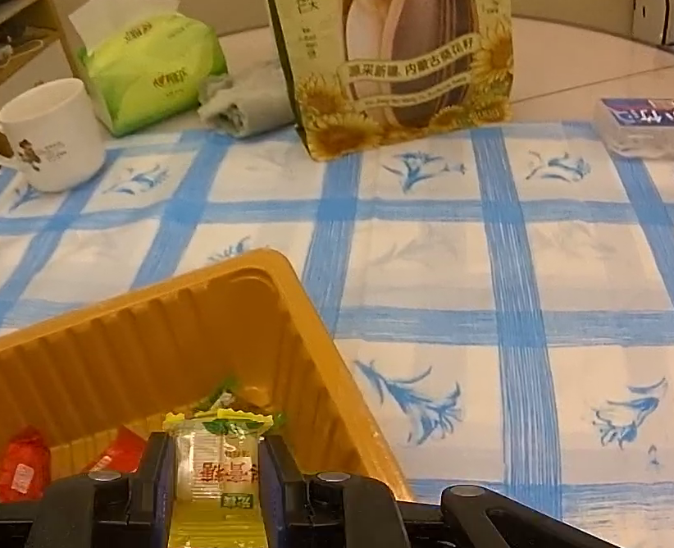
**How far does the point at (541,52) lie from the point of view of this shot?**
It's roughly 625 millimeters from the lens.

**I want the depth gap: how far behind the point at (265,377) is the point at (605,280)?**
The gap is 48 millimeters.

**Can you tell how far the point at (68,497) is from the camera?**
Maybe 78 millimeters.

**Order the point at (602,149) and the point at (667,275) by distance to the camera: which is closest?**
The point at (667,275) sits closer.

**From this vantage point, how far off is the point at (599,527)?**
Somewhere near 244 millimeters.

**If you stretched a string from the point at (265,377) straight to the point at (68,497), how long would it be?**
Close to 235 millimeters.

